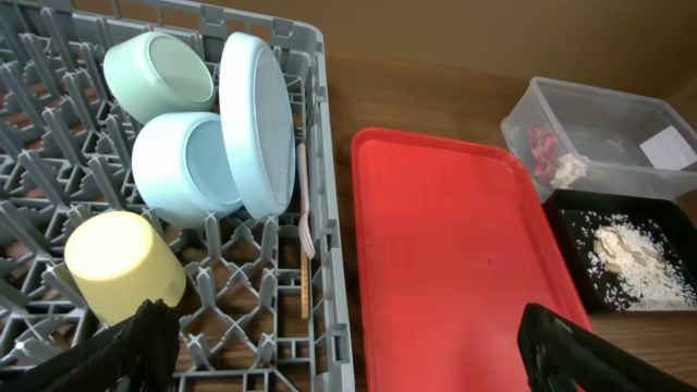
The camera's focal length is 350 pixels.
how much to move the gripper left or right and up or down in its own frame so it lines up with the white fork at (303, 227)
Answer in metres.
left: 0.050 m and down: 0.129 m
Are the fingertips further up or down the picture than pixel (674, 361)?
up
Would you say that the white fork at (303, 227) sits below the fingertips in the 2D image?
no
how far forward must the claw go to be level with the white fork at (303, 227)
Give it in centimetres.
26.4 cm
